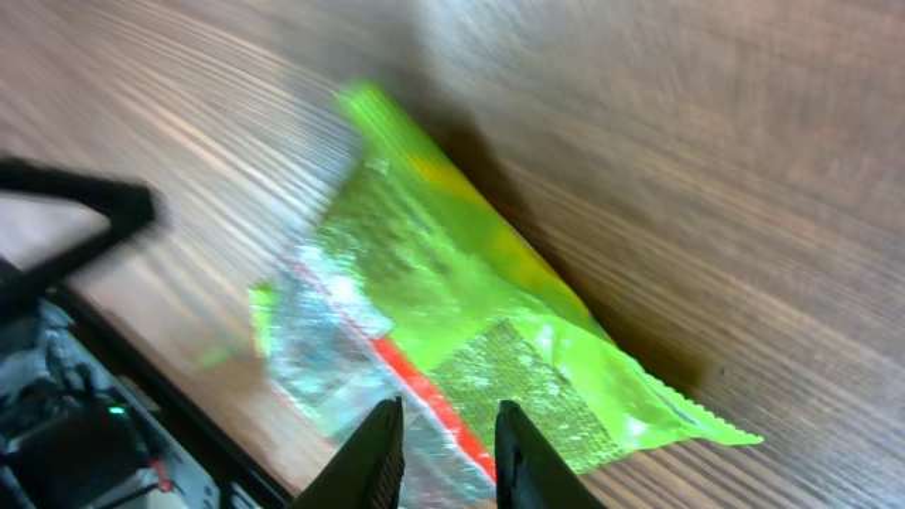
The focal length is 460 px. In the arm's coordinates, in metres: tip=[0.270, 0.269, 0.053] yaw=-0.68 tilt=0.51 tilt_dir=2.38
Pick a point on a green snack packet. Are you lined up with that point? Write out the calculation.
Green snack packet: at (488, 337)
Where the gripper would land: (527, 320)
Offset right in the picture ~ -0.012 m
Offset up in the picture ~ -0.008 m
Picture right, in the arm's axes = (cos(yaw), sin(yaw)) = (cos(-0.68), sin(-0.68)) = (0.778, -0.629)
Picture up, in the arm's axes = (-sin(yaw), cos(yaw)) = (0.629, 0.778)
Move = offset right * picture right + offset up * picture up = -0.012 * (0.778, -0.629) + (-0.008) * (0.629, 0.778) = (-0.014, 0.001) m
New position = tip + move = (0.270, 0.269) + (-0.014, 0.001) = (0.256, 0.270) m
Length of the move = sqrt((-0.014)**2 + 0.001**2) = 0.014 m
Lined up (within 0.02 m)? 0.014 < 0.02, so yes
